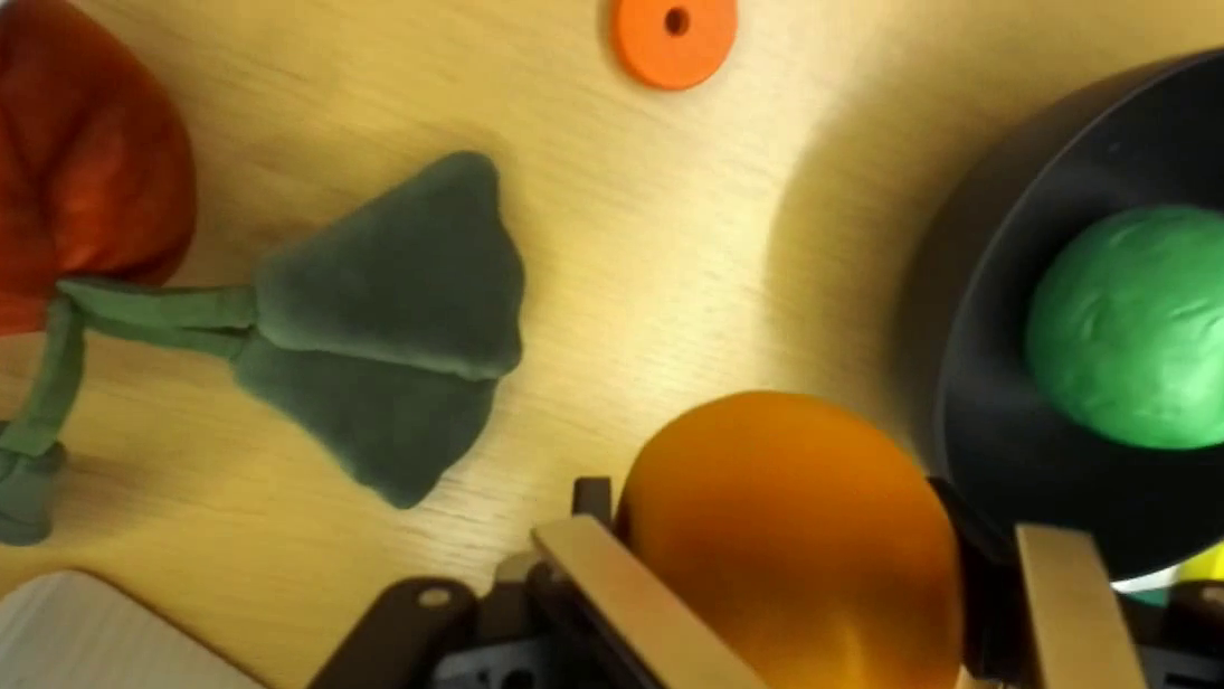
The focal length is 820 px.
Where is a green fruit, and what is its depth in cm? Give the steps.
Location: (1178, 329)
Edge pixels: (1144, 447), (1204, 210)
Apparent size = sqrt((1204 - 1144)^2 + (447 - 210)^2) = 244 px
Physical size: about 7.5 cm
Depth = focal length * physical size / apparent size = 820 * 7.5 / 244 = 25.2 cm
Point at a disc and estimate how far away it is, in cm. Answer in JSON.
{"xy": [675, 35], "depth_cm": 23.8}
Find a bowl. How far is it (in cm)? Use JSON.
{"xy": [1089, 493], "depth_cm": 31.4}
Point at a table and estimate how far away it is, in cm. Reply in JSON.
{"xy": [608, 246], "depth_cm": 26.4}
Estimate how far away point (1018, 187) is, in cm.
22.6
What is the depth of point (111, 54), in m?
0.173
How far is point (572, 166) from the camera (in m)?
0.251
